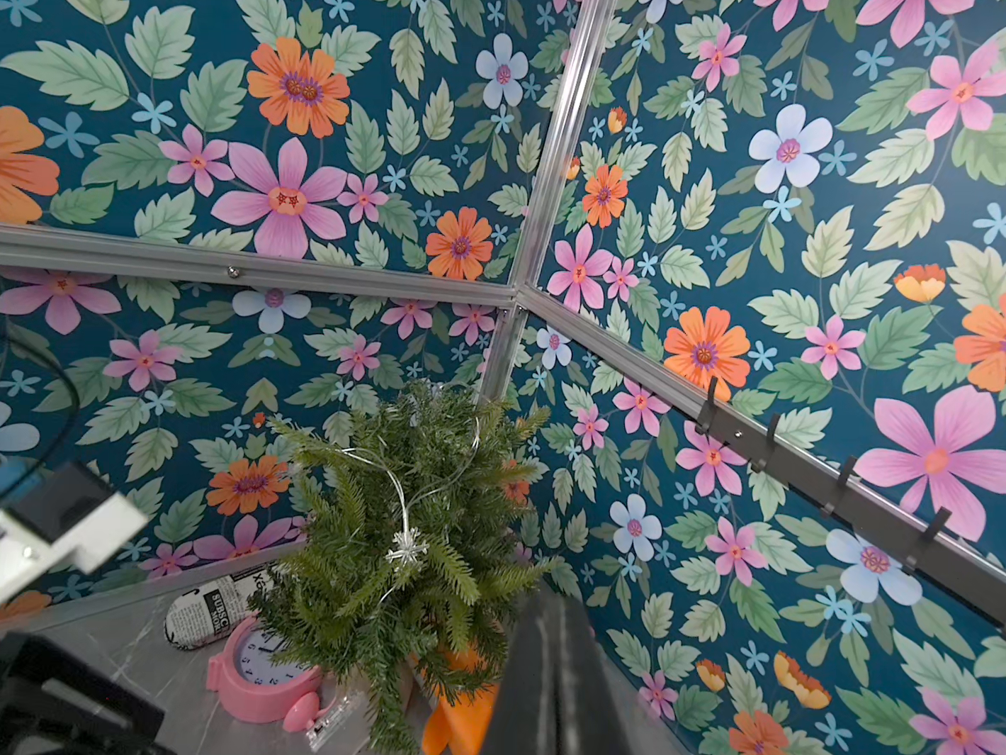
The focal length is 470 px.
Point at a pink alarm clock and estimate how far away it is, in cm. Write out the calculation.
Pixel: (269, 691)
Edge pixels: (222, 650), (313, 721)
Size in pixels = √((313 − 222)² + (721 − 650)²) = 115 px
Actual size ≈ 12.2 cm
Depth = focal length × actual size ÷ size in pixels = 470 × 12.2 ÷ 115 = 49.9 cm
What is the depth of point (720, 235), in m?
0.595
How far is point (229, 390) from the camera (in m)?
0.614
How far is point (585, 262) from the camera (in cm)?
74.9
